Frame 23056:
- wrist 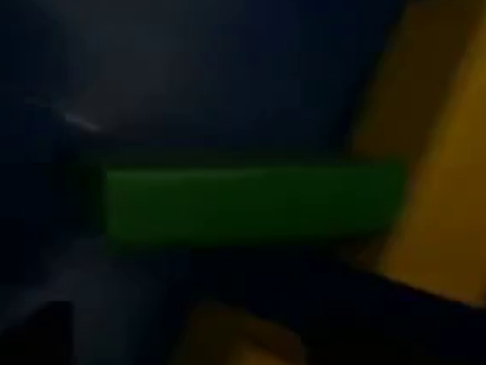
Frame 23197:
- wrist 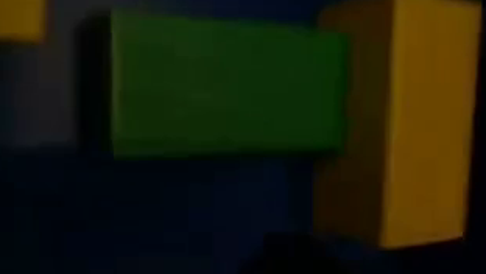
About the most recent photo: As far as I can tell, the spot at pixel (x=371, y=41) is thirteen centimetres from the camera.
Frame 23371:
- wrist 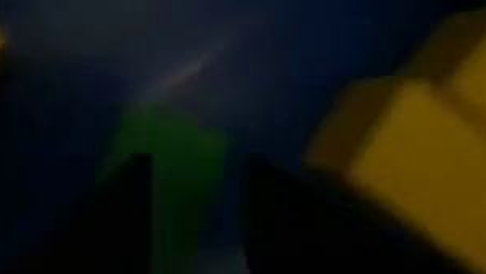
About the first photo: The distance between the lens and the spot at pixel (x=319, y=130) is thirteen centimetres.
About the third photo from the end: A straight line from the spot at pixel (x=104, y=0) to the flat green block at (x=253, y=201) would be five centimetres long.
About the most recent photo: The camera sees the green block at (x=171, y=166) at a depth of fourteen centimetres.
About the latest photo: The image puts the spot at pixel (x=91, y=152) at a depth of fourteen centimetres.
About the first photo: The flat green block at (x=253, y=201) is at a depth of ten centimetres.
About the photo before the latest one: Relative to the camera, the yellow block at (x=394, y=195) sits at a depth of thirteen centimetres.
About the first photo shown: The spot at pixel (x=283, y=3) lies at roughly twelve centimetres from the camera.
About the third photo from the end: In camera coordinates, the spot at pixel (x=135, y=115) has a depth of twelve centimetres.
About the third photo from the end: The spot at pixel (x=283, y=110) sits thirteen centimetres from the camera.
